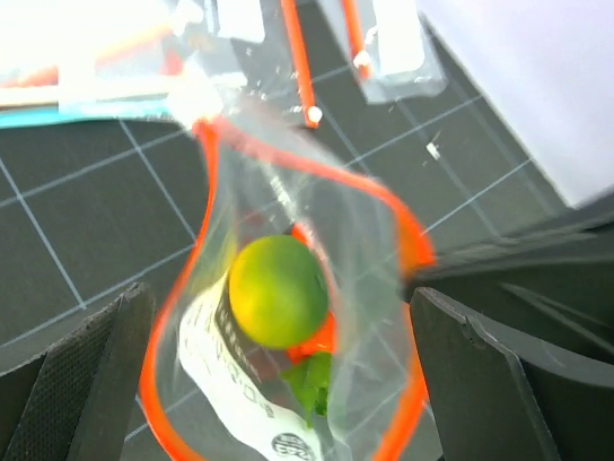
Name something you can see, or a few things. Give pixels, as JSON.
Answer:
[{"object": "green-yellow fruit", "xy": [278, 292]}]

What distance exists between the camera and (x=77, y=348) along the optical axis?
0.094m

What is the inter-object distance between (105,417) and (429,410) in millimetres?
376

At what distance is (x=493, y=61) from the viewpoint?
0.630 metres

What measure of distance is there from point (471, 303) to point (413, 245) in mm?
30

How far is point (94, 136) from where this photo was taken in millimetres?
404

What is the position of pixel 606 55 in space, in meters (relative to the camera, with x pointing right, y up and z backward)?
(0.352, 0.205, -0.534)

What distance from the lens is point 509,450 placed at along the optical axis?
0.282 ft

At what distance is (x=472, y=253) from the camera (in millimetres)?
167

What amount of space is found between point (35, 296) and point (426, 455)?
364mm

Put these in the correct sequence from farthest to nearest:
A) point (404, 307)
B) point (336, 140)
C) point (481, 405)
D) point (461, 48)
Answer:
point (461, 48), point (336, 140), point (404, 307), point (481, 405)

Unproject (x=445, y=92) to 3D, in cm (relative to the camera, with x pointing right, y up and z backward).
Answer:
(18.1, 18.2, -59.2)

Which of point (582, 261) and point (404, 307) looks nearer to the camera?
point (582, 261)

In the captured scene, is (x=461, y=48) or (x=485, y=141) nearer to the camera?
(x=485, y=141)

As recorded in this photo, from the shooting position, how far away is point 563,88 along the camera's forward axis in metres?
0.585

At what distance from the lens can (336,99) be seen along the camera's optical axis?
1.714ft

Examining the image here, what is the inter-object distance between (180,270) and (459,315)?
31.2 cm

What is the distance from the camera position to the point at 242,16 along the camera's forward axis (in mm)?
517
